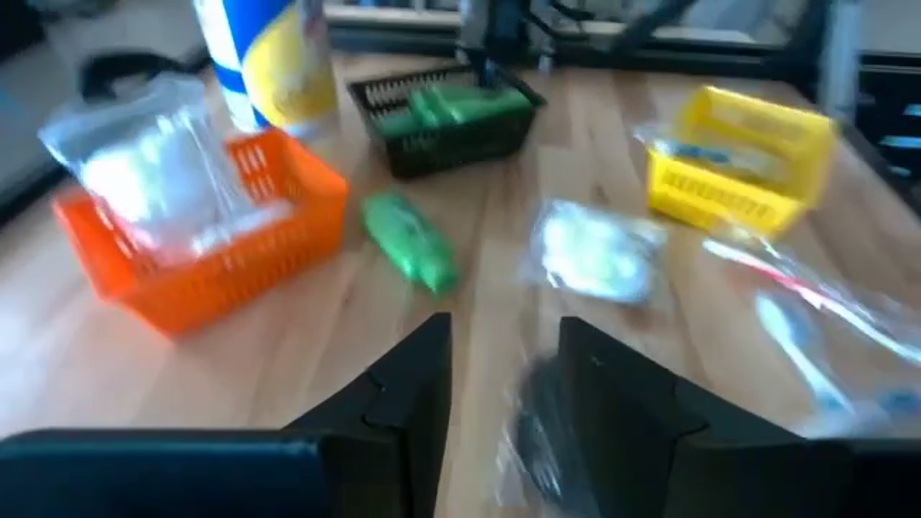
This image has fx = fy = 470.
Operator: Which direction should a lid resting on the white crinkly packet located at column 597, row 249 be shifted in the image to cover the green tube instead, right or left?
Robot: left
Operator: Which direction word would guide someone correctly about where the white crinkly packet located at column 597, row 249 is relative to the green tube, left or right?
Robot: right
